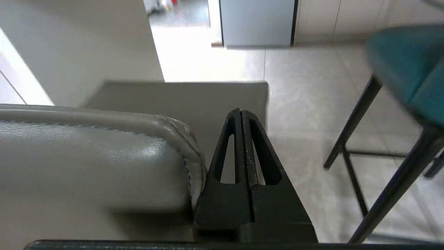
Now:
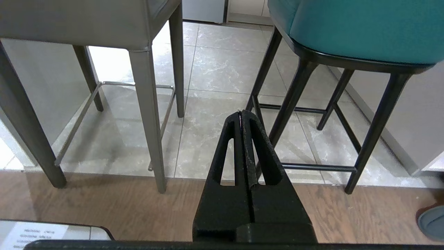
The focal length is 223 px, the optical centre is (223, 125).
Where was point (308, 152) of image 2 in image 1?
[415, 210]
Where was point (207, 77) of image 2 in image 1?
[280, 111]
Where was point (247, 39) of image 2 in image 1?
[318, 61]
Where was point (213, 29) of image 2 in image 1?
[280, 54]
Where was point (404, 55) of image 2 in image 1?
out of view
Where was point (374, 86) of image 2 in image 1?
out of view
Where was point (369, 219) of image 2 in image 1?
out of view
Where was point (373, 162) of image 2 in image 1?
out of view
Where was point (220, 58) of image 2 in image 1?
[292, 88]
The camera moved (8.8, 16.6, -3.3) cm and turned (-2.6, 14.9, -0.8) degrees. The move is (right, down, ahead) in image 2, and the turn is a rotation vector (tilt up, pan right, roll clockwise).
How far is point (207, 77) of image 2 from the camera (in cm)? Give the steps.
Same point in image 1: (280, 111)
Lens distortion: small
Corrected for the turn = (280, 111) rotated by (2.6, -14.9, 0.8) degrees = (221, 102)
Shift in y = 102 − 77 = 25 px
Pixels from centre = 102 − 125 = -23 px
Depth = (focal length × move down − pixels from centre × move ahead) ÷ shift = (223 × 16.6 − (-23) × (-3.3)) ÷ 25 = (3701.8 − 75.9) ÷ 25 = 3625.9 ÷ 25 = 145.0 cm
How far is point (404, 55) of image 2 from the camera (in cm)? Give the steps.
Same point in image 1: out of view, so can't triangulate
Depth ≈ 48.8 cm
